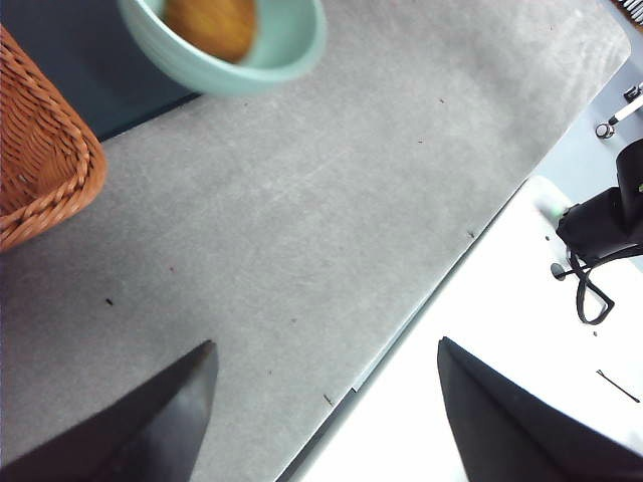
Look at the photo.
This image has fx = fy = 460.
What direction, left or right, puts the gripper in line with the wicker basket at pixel [52, 158]?
(A) right
(B) left
(B) left
From the wrist camera, does the teal bowl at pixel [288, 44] show up left or right of the gripper?
(A) right
(B) left
(B) left
In the gripper's camera frame: up or down to point at the teal bowl?
(A) down
(B) up
(B) up
In its own camera frame, must the tool tip rise or drop to point straight at the wicker basket at pixel [52, 158]?
(A) down
(B) up
(B) up
